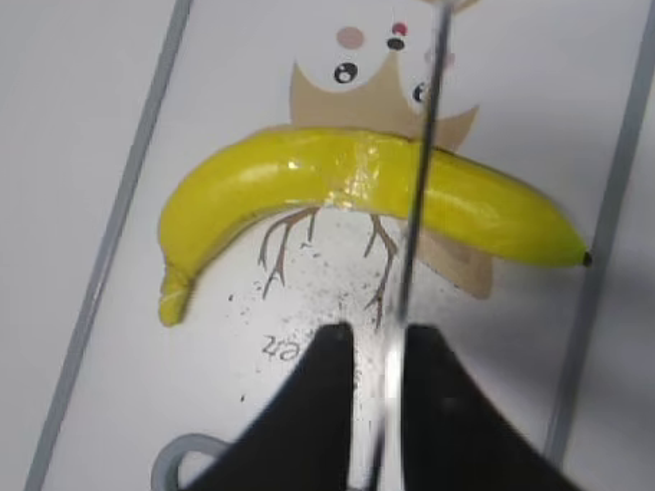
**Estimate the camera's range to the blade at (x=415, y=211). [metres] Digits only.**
0.288

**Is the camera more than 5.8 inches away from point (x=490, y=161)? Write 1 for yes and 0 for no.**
1

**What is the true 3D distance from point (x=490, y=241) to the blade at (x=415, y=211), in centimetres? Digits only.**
3.2

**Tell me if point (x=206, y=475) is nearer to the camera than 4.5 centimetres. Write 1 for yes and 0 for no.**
0

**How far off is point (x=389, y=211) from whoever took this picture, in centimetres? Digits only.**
29.3

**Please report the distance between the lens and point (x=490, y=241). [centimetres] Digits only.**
28.1

